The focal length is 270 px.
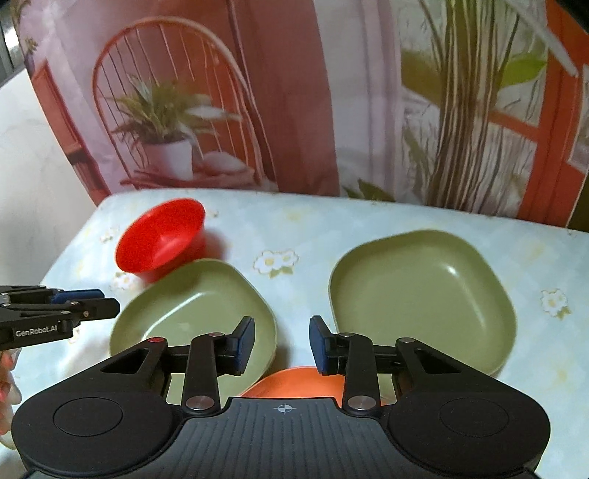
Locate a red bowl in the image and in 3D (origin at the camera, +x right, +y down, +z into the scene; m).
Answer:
[162, 236], at (-0.152, -0.029, 0.329)

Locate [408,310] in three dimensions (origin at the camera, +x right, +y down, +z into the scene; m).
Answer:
(0.106, 0.043, 0.219)

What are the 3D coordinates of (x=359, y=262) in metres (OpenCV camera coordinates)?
(0.068, 0.003, 0.242)

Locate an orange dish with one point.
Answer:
(295, 383)

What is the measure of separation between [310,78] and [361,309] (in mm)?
286

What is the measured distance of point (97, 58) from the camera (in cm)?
35.5

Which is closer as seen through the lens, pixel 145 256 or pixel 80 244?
pixel 145 256

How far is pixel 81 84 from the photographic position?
42.3 cm

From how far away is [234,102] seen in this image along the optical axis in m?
0.369

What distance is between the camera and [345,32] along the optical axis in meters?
0.239

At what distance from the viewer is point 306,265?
0.281 metres

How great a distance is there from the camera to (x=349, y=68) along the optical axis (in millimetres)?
275

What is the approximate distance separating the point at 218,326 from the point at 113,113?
536mm

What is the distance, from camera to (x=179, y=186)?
0.552 m

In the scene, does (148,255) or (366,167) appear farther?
(366,167)

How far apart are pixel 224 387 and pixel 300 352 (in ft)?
0.222

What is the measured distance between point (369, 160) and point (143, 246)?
12.73 inches

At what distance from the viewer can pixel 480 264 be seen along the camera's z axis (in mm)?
204

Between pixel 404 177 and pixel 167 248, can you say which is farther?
pixel 404 177
